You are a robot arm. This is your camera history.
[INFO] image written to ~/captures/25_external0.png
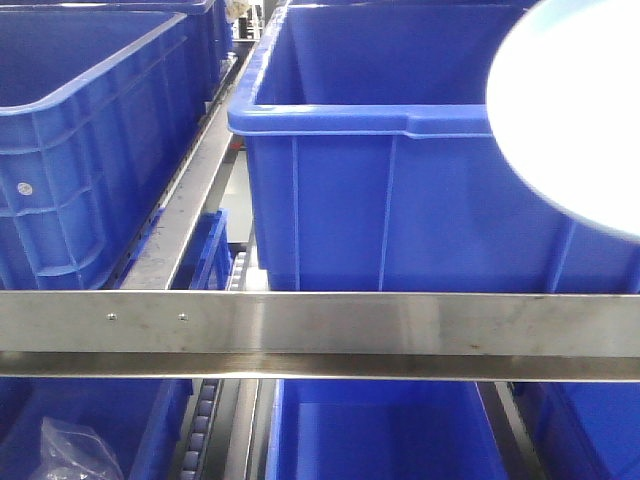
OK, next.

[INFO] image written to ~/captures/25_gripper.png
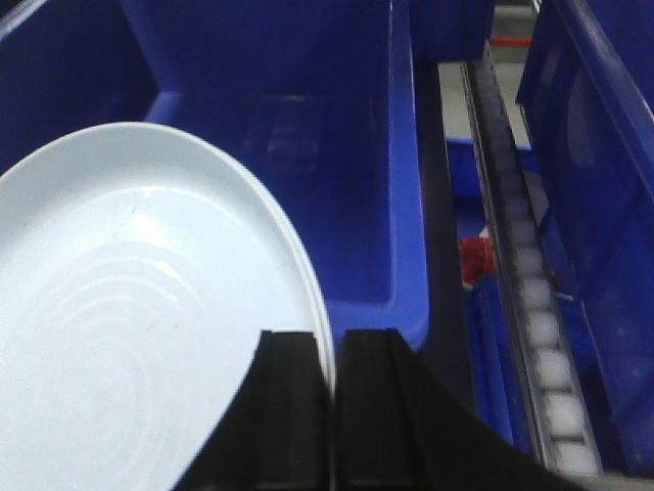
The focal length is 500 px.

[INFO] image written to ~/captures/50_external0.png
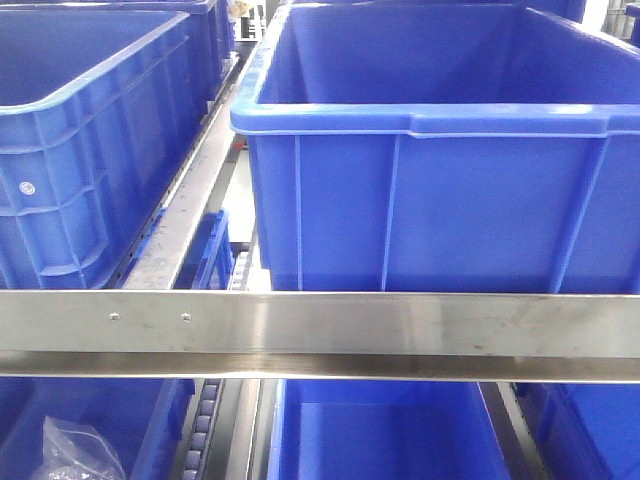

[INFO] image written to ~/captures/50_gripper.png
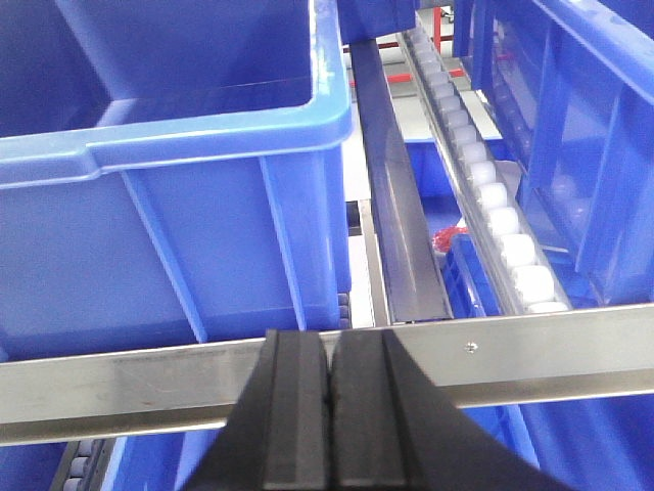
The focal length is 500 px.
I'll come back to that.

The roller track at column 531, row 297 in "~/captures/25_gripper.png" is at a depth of 46.1 centimetres.
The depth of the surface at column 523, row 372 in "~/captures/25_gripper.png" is 42.0 centimetres.
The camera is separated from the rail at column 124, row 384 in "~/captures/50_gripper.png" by 32.9 centimetres.
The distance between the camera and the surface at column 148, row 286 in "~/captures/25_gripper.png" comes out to 16.4 centimetres.
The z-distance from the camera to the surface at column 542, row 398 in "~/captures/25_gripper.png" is 39.9 centimetres.
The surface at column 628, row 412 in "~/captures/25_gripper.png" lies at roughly 34.2 centimetres from the camera.
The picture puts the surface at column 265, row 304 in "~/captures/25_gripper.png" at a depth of 15.1 centimetres.
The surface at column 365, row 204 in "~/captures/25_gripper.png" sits 53.1 centimetres from the camera.
